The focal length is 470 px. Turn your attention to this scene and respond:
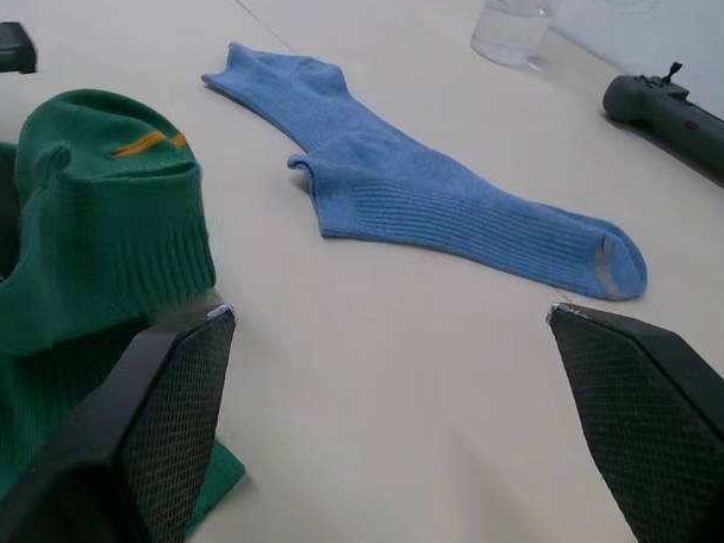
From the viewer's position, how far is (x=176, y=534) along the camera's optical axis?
2.68 inches

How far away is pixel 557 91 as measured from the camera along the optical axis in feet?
1.612

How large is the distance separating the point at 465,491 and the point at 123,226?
0.155 metres

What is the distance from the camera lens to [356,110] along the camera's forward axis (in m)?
0.341

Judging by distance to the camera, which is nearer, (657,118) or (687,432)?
(687,432)

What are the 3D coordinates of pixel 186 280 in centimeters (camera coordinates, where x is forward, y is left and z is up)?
(17.3, 6.6, -0.3)

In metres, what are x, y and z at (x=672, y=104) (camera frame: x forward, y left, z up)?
(0.468, -0.312, 0.169)

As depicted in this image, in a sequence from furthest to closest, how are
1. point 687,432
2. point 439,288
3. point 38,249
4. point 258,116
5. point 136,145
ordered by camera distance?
point 258,116 > point 439,288 > point 136,145 > point 38,249 > point 687,432

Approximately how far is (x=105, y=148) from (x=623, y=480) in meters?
0.204

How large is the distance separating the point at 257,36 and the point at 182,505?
40.2 cm

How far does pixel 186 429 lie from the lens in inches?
2.91

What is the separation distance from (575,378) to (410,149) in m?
0.245

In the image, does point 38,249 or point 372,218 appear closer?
point 38,249

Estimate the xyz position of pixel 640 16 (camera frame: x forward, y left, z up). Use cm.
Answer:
(60.3, -36.2, 33.2)

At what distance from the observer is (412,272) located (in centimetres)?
25.2

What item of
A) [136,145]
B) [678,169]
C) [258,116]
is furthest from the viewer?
[678,169]

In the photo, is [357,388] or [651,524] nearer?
[651,524]

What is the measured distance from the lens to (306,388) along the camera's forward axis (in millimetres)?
189

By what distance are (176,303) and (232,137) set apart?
0.151 m

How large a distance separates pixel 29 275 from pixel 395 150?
0.761ft

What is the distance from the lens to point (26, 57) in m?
0.150

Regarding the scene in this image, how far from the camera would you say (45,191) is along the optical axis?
0.458 ft

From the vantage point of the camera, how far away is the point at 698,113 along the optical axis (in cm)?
46.2
